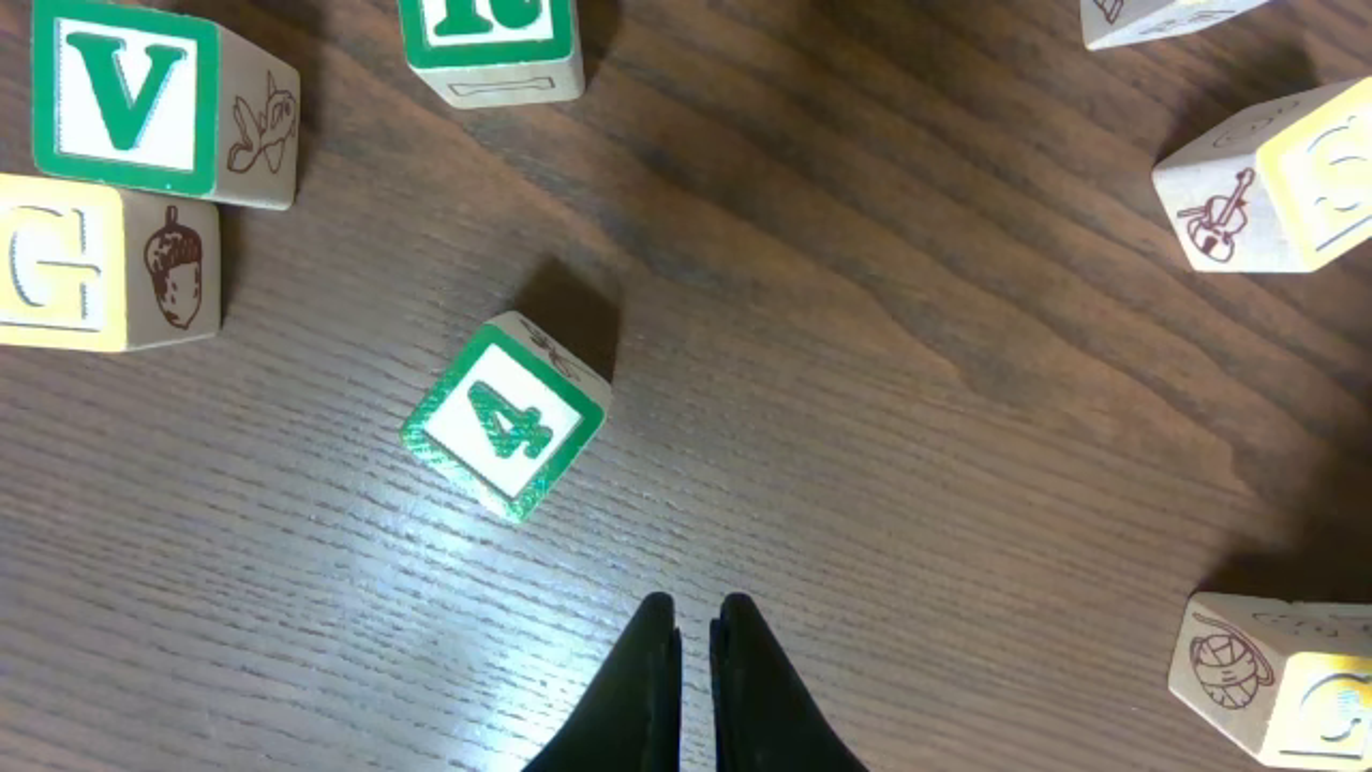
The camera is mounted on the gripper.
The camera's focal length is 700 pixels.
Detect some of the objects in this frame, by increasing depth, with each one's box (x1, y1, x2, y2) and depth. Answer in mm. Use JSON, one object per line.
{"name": "wooden letter block", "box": [32, 0, 300, 210], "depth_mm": 119}
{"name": "wooden letter block", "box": [399, 0, 585, 109], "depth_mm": 123}
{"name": "wooden letter block", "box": [0, 174, 221, 352], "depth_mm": 123}
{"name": "wooden letter block", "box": [403, 313, 611, 521], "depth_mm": 134}
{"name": "wooden letter block", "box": [1153, 79, 1372, 272], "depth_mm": 141}
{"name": "wooden letter block", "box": [1168, 594, 1372, 770], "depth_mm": 161}

